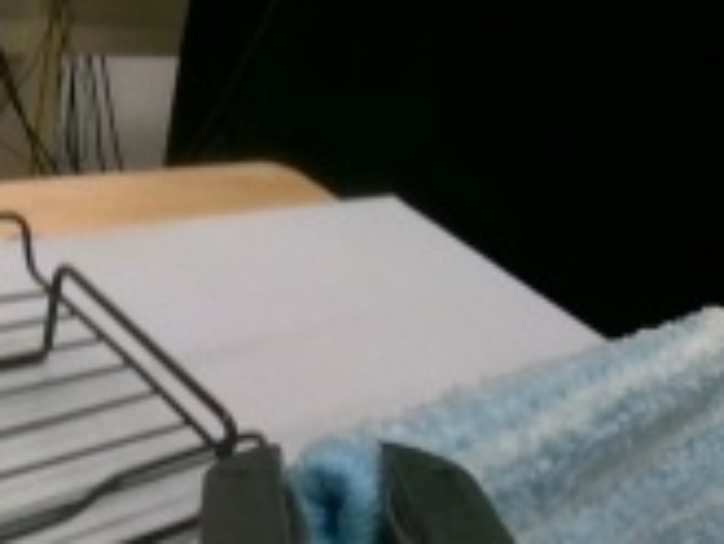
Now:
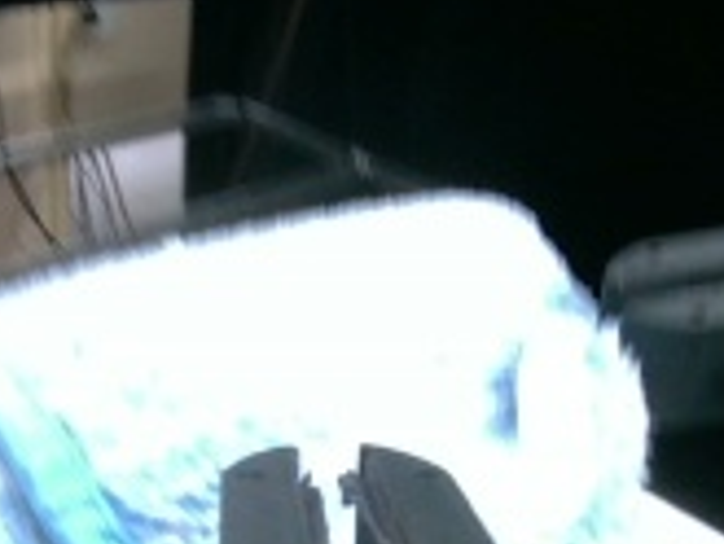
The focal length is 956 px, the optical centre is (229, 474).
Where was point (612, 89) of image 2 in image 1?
[619, 46]
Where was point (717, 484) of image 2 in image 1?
hidden
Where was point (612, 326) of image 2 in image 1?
moved
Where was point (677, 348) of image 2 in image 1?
moved
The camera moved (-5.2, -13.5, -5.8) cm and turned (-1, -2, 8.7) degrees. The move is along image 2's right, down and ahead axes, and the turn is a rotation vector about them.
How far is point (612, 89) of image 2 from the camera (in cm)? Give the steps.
Same point in image 1: (619, 46)
Lens distortion: small
Corrected for the turn = (619, 46) rotated by (1, 2, -8.7) degrees = (589, -38)
Shift in y = -38 - 89 = -127 px
Pixels from centre = -38 - 474 = -512 px
Depth = (focal length * move down - pixels from centre * move ahead) / shift = (956 * (-13.5) - (-512) * (-5.8)) / (-127) = (-12906 - 2969.6) / (-127) = -15875.6 / (-127) = 125.0 cm
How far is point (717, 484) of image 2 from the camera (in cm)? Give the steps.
Same point in image 1: hidden, so can't triangulate
Estimated depth ~ 124.0 cm
